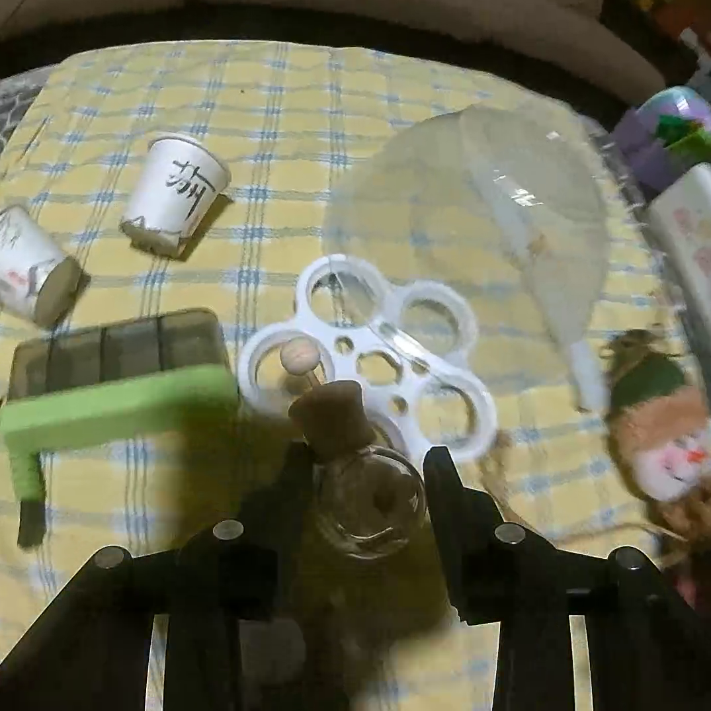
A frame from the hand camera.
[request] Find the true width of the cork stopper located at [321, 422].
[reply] 0.020 metres
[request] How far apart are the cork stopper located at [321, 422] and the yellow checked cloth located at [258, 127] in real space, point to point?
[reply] 0.209 metres
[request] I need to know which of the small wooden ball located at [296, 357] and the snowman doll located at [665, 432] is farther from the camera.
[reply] The snowman doll
